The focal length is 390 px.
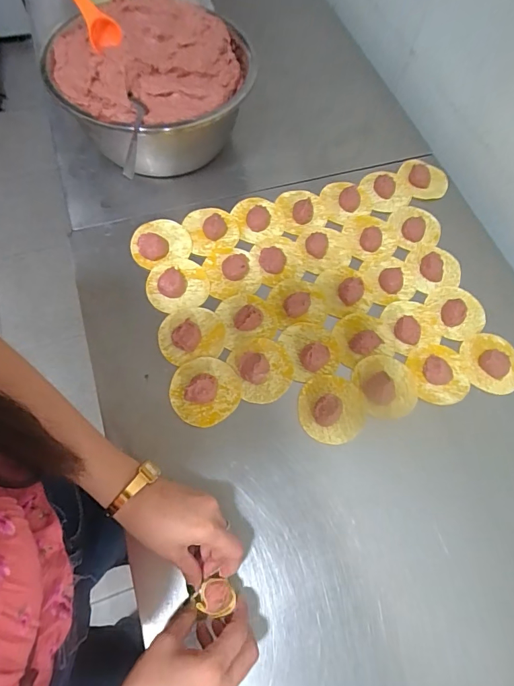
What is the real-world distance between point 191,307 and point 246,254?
11.2 cm

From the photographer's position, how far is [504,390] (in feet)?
1.664

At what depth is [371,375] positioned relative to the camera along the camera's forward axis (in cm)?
50.4

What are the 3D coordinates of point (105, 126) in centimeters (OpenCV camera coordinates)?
(-19.4, -27.6, 50.4)

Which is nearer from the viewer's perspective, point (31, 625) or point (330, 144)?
point (31, 625)

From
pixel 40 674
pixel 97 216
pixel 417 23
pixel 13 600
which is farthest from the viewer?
pixel 417 23

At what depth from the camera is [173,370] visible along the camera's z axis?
0.492m

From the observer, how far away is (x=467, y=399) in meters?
0.498

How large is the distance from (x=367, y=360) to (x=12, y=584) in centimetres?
41.8

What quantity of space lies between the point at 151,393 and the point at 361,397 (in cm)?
26.0

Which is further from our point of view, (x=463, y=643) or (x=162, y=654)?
(x=463, y=643)

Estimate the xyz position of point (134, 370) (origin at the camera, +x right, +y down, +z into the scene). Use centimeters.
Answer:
(-15.1, 3.4, 48.7)

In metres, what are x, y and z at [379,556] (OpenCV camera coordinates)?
(0.132, 0.229, 0.424)

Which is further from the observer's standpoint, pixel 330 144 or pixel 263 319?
pixel 330 144

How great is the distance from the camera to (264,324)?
1.718 ft

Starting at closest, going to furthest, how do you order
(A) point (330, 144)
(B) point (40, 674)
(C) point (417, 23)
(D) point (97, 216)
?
(B) point (40, 674)
(D) point (97, 216)
(A) point (330, 144)
(C) point (417, 23)

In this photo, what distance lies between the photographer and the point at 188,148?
555 millimetres

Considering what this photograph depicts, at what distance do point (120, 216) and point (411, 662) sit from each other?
643 millimetres

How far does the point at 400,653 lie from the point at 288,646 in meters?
0.111

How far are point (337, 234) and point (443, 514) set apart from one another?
15.40 inches

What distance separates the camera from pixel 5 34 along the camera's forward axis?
166.8 centimetres

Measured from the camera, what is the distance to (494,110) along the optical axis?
0.589 meters

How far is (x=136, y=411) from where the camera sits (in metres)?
0.470
